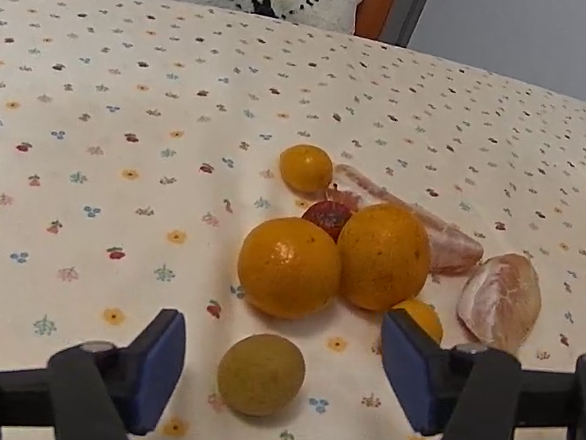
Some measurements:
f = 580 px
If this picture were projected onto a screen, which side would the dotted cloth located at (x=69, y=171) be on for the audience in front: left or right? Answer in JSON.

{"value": "left"}

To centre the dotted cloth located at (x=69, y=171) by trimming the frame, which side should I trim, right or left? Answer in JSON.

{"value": "right"}

